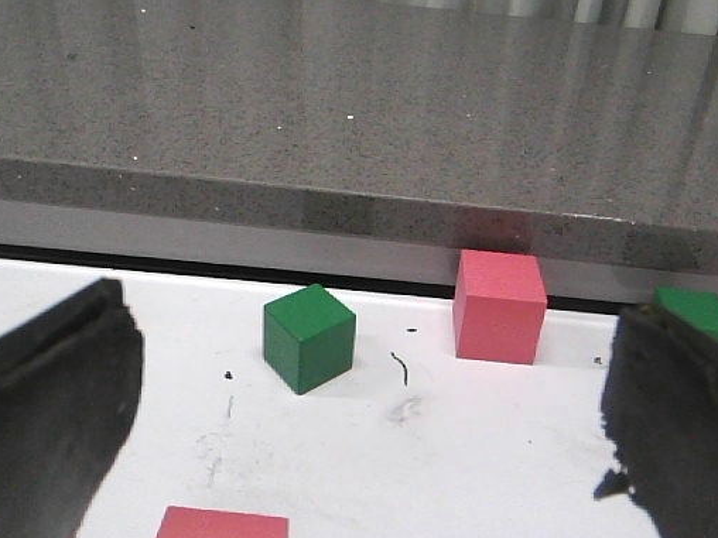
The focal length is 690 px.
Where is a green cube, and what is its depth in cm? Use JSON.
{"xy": [310, 326], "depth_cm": 47.1}
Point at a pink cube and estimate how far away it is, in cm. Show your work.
Position in the image: (502, 298)
Opposite edges: (494, 361), (504, 252)
Size in pixels = sqrt((504 - 494)**2 + (361 - 252)**2) = 109 px
Physical size ~ 8.3 cm
Depth = focal length * physical size / size in pixels = 690 * 8.3 / 109 = 52.5 cm
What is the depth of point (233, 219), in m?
0.57
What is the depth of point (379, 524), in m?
0.40
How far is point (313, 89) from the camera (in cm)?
73.6
